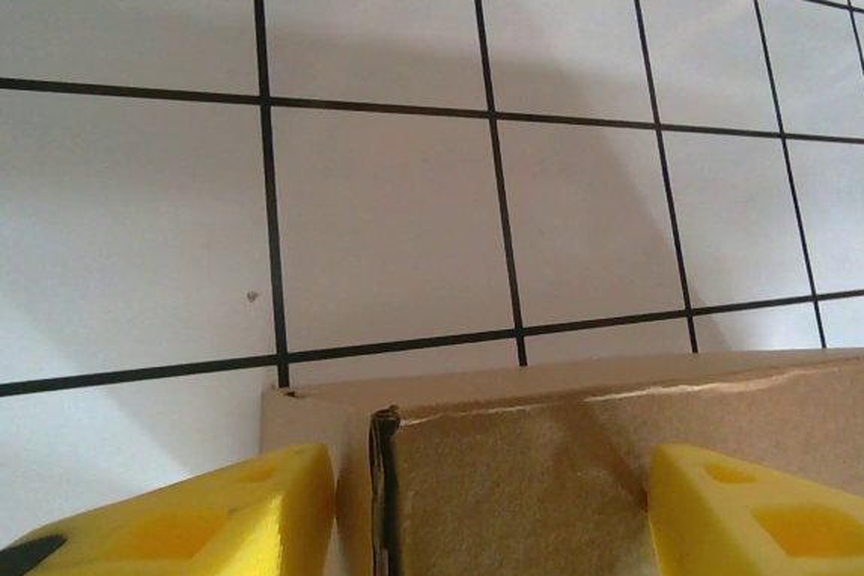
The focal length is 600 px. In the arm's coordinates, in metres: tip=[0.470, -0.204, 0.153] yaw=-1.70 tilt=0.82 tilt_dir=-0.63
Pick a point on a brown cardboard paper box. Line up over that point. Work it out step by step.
Brown cardboard paper box: pixel (509, 509)
Going straight down, the gripper lands at: (487, 472)
Gap right in the image ≈ -0.004 m
Gap up in the image ≈ -0.003 m
Image right, in the arm's axes = (cos(yaw), sin(yaw)) = (cos(-1.70), sin(-1.70)) = (-0.129, -0.992)
Image up, in the arm's axes = (-sin(yaw), cos(yaw)) = (0.992, -0.129)
Move = gap right × image right + gap up × image up = -0.004 × (-0.129, -0.992) + (-0.003) × (0.992, -0.129) = (-0.002, 0.004) m
Target = tip + move = (0.470, -0.204) + (-0.002, 0.004) = (0.468, -0.200) m
Distance to move = √((-0.002)² + 0.004²) = 0.004 m
Lined up already (within 0.02 m)? 0.004 < 0.02, so yes
